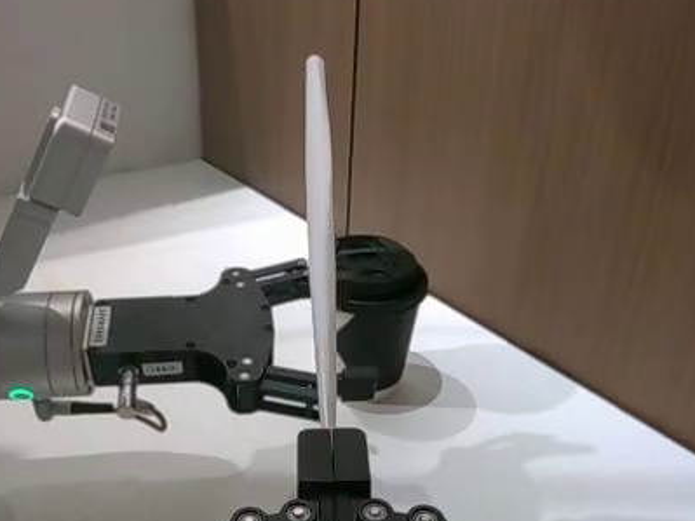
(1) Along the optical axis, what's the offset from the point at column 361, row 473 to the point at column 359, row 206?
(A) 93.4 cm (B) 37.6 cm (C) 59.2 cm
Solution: (C)
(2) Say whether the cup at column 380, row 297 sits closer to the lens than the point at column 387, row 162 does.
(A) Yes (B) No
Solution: (A)
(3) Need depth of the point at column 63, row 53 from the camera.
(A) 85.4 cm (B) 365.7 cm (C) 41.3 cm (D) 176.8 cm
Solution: (A)
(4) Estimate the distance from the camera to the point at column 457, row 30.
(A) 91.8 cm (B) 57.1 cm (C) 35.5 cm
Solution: (B)
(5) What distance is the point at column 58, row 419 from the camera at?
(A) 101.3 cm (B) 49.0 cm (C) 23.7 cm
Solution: (B)
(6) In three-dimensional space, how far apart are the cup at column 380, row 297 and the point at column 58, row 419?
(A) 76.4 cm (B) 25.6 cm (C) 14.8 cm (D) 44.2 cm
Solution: (B)
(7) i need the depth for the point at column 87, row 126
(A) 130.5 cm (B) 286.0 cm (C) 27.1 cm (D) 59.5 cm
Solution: (C)
